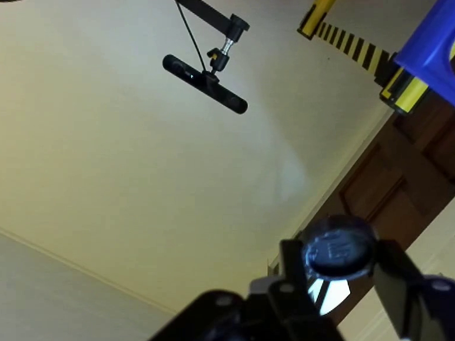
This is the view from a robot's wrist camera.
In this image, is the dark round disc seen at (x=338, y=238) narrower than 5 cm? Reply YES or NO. YES
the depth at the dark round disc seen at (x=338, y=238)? 161 mm
